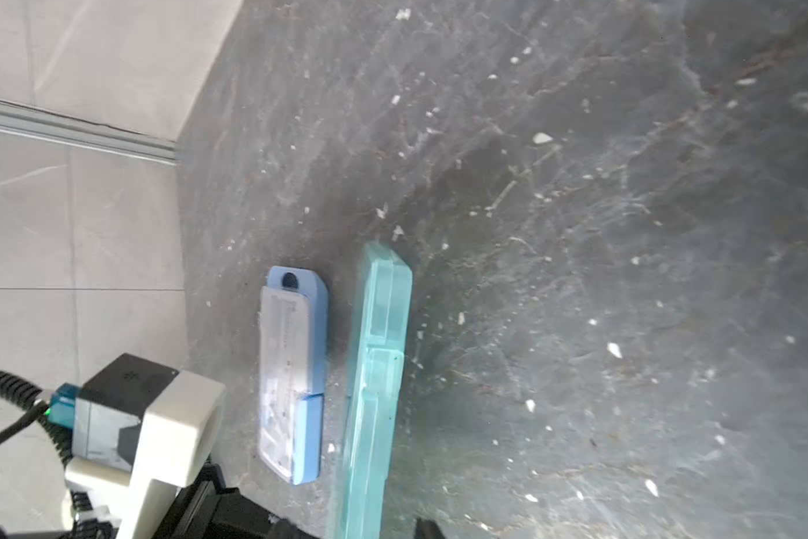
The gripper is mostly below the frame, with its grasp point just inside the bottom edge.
fingertip approach distance the teal translucent board at (x=354, y=532) ... 5.0cm
the teal translucent board at (x=354, y=532) sideways correction ... 0.3cm left
